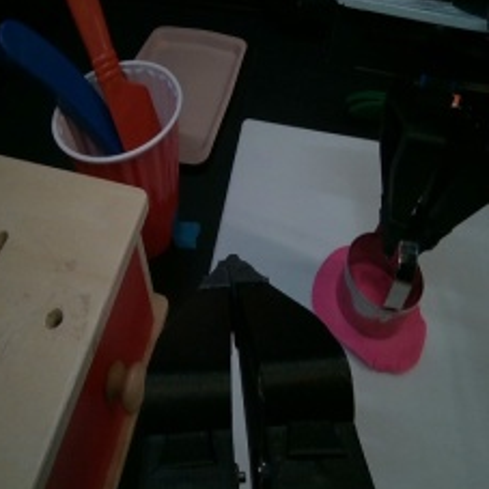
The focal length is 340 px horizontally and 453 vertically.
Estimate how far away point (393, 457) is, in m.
0.225
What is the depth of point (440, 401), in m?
0.242
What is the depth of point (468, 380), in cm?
24.9
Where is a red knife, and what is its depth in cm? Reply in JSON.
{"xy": [85, 20], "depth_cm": 25.2}
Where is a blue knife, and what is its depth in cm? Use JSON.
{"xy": [46, 63], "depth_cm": 23.5}
